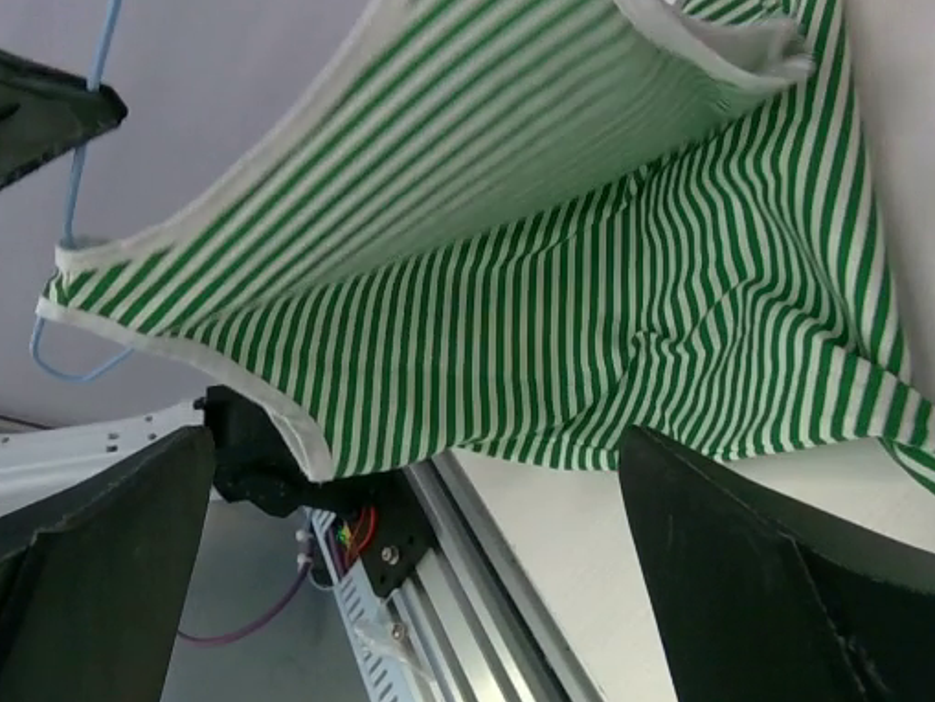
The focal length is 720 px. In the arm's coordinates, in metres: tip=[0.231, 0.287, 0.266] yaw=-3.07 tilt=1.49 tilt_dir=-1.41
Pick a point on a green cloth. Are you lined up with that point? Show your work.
Green cloth: pixel (612, 226)
Where the gripper would land if lowered straight down: (895, 618)
Error right in the picture ≈ -0.063 m
Error up in the picture ≈ 0.229 m
Picture right, in the arm's axes = (cos(yaw), sin(yaw)) = (cos(-3.07), sin(-3.07)) = (-0.997, -0.072)
Picture up, in the arm's axes = (-sin(yaw), cos(yaw)) = (0.072, -0.997)
Move = error right × picture right + error up × picture up = -0.063 × (-0.997, -0.072) + 0.229 × (0.072, -0.997) = (0.079, -0.224) m
New position = tip + move = (0.231, 0.287) + (0.079, -0.224) = (0.310, 0.063) m
Length of the move = √(0.079² + (-0.224)²) = 0.238 m
Lined up (within 0.02 m)? 0.238 ≥ 0.02, so no
